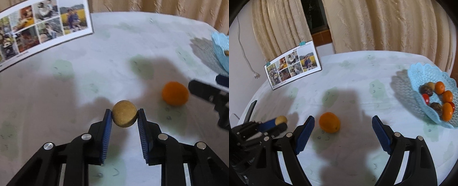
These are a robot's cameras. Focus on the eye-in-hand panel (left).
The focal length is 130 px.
the small tan round fruit near 124,116 range from camera = 11.2 cm
the round table near 104,59 range from camera = 25.1 cm
point 72,177 range from camera = 4.9 cm
the photo calendar near 38,26 range from camera = 24.0 cm
the orange near 175,93 range from camera = 16.6 cm
point 35,167 range from camera = 5.3 cm
